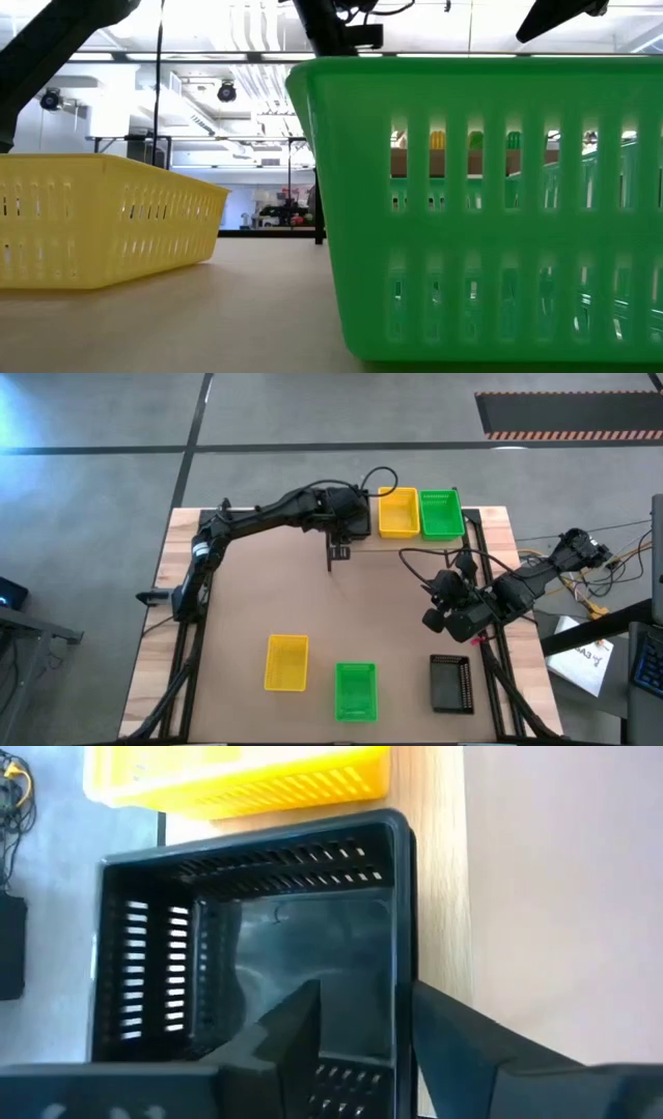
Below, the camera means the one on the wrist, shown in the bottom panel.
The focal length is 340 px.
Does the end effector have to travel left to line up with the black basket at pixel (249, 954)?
Yes.

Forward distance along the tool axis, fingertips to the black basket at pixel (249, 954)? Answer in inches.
The black basket at pixel (249, 954): 3.5 in.

